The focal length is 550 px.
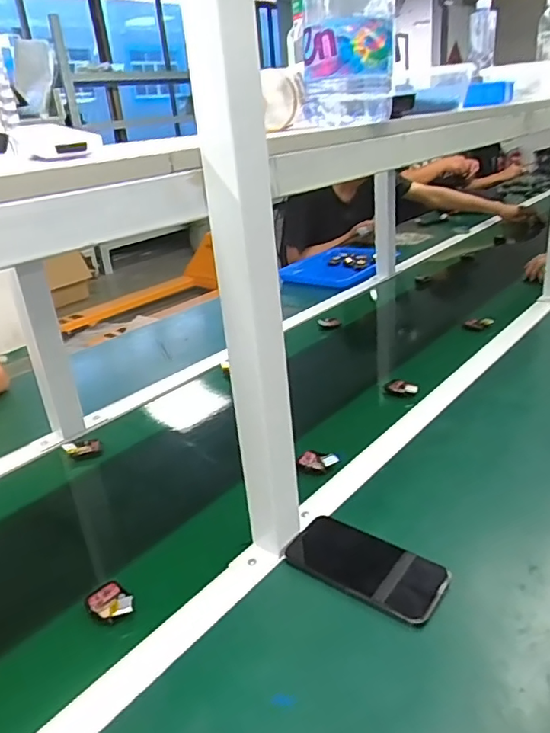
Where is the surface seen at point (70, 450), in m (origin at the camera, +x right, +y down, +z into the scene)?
(-0.297, 0.122, 0.804)

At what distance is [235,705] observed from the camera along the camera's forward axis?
0.442 metres

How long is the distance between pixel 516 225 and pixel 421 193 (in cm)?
31.5

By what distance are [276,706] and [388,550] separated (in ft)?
0.645

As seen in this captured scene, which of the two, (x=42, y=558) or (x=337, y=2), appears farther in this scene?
(x=42, y=558)

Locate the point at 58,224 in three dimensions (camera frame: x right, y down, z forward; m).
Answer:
(-0.146, -0.096, 0.374)

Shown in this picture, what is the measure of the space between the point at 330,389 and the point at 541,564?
1417mm

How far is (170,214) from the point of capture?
441mm

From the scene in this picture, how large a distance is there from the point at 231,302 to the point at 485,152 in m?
2.190

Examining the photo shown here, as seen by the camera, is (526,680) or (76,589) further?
(76,589)

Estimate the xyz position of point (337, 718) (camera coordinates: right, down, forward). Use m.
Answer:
(0.049, 0.276, 0.434)

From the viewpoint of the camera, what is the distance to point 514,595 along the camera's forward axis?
53.1 centimetres

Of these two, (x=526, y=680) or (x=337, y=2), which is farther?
(x=337, y=2)

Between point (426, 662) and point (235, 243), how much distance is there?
15.52 inches

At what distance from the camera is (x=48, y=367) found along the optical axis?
80.3 cm

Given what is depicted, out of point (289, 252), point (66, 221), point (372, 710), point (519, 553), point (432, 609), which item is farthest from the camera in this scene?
point (289, 252)

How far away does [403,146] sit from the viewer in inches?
26.04

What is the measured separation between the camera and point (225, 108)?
415mm

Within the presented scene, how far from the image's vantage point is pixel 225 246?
0.471 m

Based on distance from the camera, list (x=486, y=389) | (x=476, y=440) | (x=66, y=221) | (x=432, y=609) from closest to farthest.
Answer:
(x=66, y=221) → (x=432, y=609) → (x=476, y=440) → (x=486, y=389)

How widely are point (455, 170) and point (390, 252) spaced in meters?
0.990

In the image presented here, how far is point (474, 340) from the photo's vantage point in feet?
3.508

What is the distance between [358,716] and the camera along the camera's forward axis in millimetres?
437
